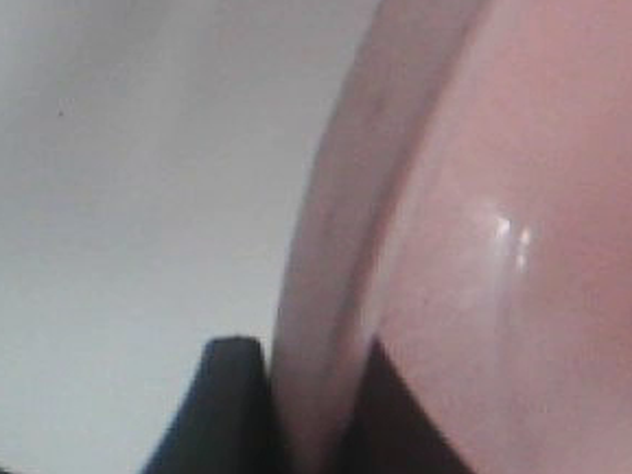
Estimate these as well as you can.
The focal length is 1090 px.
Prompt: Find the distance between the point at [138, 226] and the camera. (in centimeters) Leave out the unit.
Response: 20.8

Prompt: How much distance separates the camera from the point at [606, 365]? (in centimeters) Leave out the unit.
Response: 14.8

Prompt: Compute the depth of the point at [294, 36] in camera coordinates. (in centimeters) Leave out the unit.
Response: 20.4

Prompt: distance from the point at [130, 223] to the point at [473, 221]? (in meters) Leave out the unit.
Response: 0.095

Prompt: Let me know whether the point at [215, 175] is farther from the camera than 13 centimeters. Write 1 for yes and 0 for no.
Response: 1

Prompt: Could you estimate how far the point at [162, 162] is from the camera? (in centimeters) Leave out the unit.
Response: 20.3

